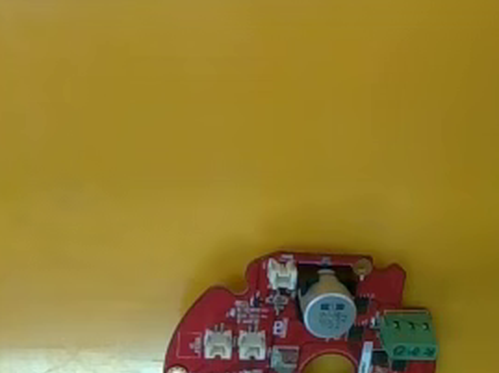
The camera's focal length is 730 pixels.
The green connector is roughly 1.8 cm across.
